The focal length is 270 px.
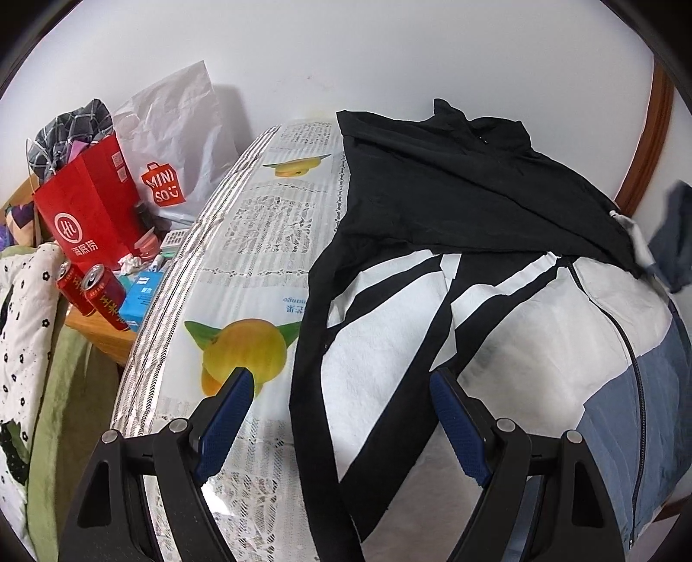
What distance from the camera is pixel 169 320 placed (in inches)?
6.22

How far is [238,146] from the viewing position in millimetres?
461

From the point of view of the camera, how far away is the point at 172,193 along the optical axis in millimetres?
396

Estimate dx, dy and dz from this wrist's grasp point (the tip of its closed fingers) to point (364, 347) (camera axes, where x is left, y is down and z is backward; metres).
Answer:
(-0.012, -0.007, -0.019)

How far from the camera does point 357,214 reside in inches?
7.82

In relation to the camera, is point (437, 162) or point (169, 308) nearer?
point (169, 308)

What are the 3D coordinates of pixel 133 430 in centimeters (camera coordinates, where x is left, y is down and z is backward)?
(12.9, 8.0, -11.0)

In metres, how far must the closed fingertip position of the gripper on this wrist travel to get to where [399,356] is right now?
0.034

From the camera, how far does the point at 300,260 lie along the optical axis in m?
0.192

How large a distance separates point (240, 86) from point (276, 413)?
0.539m

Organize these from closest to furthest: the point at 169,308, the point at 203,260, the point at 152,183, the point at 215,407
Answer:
1. the point at 215,407
2. the point at 169,308
3. the point at 203,260
4. the point at 152,183

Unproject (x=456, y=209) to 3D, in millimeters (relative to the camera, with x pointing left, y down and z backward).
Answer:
(-116, -92, -246)

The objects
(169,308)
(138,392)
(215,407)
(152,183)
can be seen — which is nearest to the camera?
(215,407)

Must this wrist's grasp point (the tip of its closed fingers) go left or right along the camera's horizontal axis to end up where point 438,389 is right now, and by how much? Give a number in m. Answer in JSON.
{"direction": "right", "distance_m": 0.040}

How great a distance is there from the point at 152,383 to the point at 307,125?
1.428ft

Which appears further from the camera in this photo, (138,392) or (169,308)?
(169,308)

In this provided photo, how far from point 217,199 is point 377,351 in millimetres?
228

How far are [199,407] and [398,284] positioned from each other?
0.455 ft

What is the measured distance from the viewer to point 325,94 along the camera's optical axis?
1.245 feet

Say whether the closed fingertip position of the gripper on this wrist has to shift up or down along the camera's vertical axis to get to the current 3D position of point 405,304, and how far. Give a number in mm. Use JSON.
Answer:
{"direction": "up", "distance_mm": 32}

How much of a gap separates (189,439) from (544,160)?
64.9 cm

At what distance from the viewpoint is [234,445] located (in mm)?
114

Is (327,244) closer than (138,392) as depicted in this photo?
No

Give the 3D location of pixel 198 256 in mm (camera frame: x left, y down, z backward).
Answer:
(119, -35, -195)

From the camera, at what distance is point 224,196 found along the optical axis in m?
0.251

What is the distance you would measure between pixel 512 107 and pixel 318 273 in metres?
0.535

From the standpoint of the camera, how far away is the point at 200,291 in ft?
0.567
